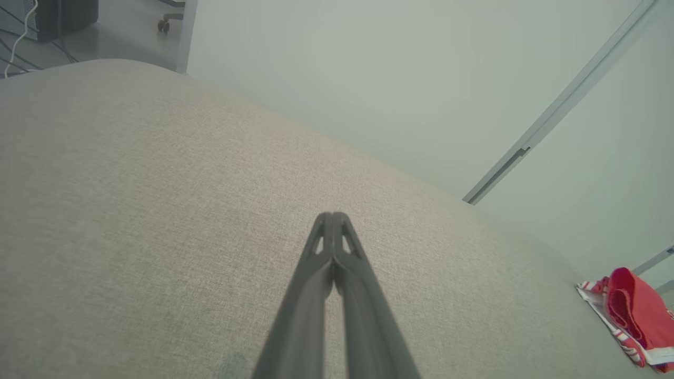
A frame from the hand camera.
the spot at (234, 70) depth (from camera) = 66.4 cm.
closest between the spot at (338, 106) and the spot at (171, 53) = The spot at (338, 106).
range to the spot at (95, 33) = 129.3 cm.
